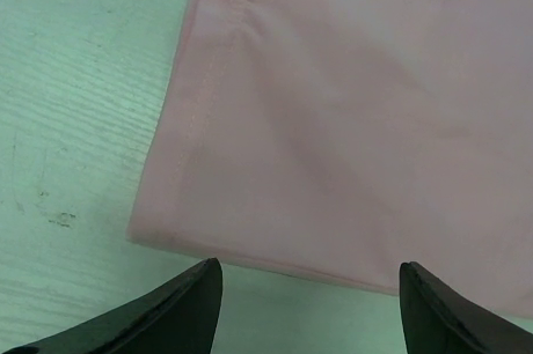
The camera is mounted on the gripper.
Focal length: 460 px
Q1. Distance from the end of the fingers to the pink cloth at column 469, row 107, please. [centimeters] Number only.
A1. 15.1

